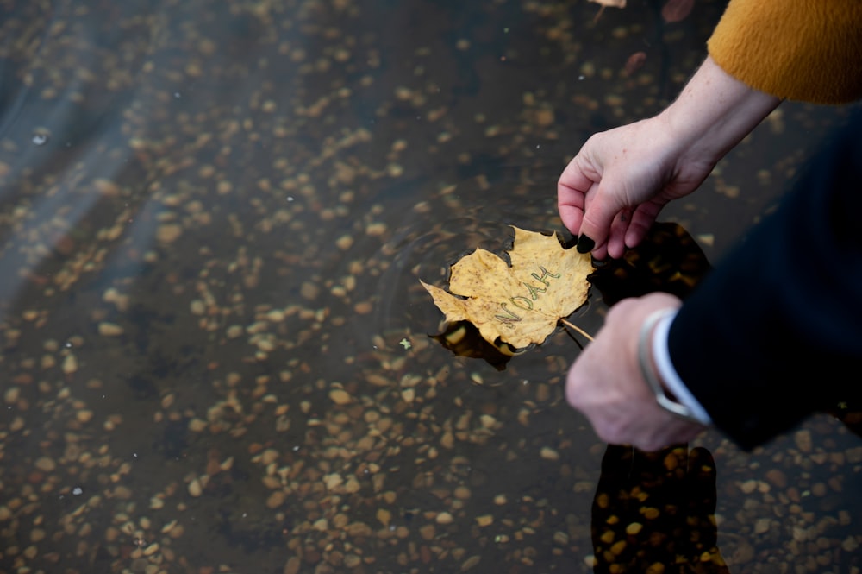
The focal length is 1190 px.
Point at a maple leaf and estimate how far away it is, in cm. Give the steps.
Location: (516, 289)
Endpoints: (437, 305), (592, 270)
Size in the image = sqrt((592 - 437)^2 + (305 - 270)^2) = 159 px
True size ≈ 10.5 cm
Distance from the camera = focal length * true size / size in the image = 1190 * 10.5 / 159 = 78.6 cm
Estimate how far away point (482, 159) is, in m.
0.883
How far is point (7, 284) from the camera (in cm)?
86.3
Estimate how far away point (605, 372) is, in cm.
57.5
